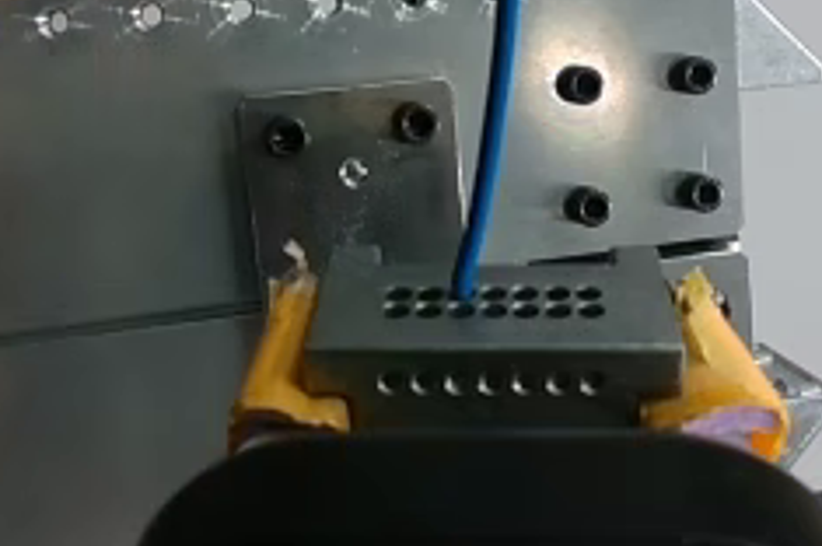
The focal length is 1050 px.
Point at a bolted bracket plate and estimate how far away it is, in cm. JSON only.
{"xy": [344, 201], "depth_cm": 24.6}
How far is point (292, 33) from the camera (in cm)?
24.4
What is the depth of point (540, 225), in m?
0.263
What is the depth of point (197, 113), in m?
0.242
